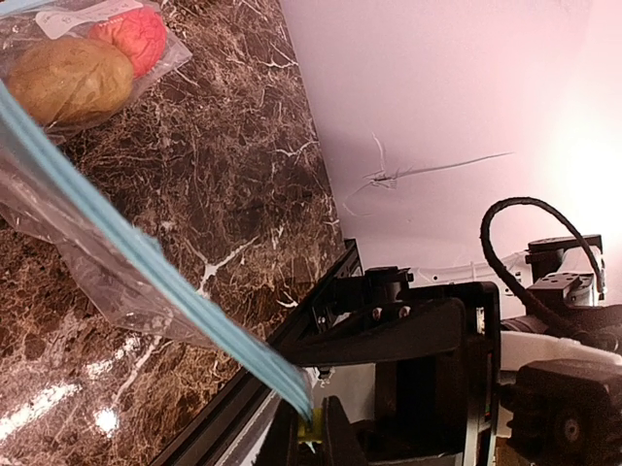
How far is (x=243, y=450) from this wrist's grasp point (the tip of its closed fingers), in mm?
283

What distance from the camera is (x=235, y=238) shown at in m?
0.369

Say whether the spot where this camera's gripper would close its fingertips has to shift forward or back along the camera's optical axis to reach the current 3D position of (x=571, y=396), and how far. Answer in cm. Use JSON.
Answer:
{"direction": "back", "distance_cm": 2.3}

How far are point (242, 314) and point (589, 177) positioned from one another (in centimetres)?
74.0

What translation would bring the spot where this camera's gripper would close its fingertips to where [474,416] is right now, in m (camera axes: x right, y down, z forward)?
(0.071, 0.024, 0.022)

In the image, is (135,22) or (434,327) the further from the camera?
(135,22)

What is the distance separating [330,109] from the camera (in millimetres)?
715

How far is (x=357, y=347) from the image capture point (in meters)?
0.116

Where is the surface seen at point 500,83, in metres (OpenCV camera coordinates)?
(0.410, -0.312, 0.561)

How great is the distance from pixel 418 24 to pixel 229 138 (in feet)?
1.696

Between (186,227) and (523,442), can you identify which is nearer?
(523,442)

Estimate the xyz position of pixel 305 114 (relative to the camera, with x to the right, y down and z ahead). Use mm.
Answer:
(6, -236, 626)

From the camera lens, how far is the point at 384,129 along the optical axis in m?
0.684

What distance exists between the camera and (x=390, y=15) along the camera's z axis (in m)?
0.606

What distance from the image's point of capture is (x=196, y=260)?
0.306 meters

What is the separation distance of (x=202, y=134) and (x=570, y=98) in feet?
2.336

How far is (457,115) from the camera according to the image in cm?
61.5

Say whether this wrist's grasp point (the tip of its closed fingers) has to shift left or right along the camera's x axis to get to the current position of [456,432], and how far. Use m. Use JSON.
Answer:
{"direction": "right", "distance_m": 0.064}

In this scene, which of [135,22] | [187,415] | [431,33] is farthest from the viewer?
[431,33]

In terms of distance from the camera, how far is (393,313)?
0.154m

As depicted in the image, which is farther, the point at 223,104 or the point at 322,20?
the point at 322,20

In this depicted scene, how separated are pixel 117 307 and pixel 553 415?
26.3 centimetres

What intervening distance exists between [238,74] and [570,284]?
453 millimetres

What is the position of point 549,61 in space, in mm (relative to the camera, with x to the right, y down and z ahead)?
(517, -362, 499)

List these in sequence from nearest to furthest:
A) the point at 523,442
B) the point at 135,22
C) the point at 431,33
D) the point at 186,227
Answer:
1. the point at 523,442
2. the point at 135,22
3. the point at 186,227
4. the point at 431,33

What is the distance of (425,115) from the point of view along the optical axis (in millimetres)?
642

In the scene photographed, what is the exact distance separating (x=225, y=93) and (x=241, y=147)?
73mm
